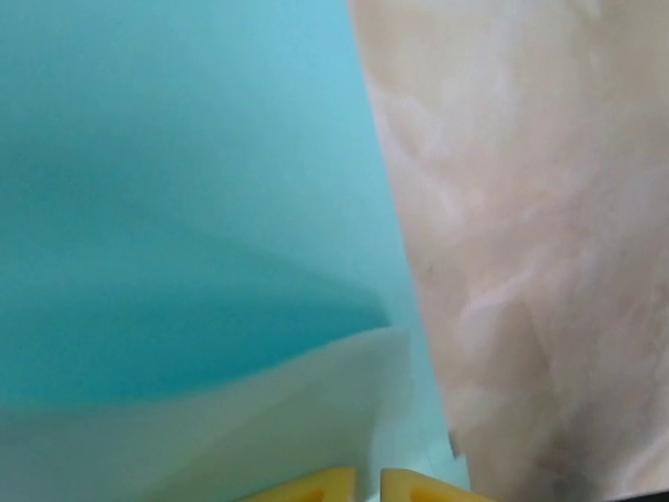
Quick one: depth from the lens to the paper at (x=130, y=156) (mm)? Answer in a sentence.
The paper at (x=130, y=156) lies at roughly 65 millimeters from the camera.
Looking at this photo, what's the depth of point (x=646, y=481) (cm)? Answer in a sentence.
The estimated depth of point (x=646, y=481) from the camera is 17.3 centimeters.
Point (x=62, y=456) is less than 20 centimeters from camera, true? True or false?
True.
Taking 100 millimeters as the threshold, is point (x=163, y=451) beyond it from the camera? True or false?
False.
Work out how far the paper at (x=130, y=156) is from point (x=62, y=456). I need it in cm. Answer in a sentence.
The direct distance between the paper at (x=130, y=156) and point (x=62, y=456) works out to 3.6 centimeters.
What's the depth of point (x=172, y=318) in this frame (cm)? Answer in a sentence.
Point (x=172, y=318) lies at roughly 7.1 centimeters from the camera.
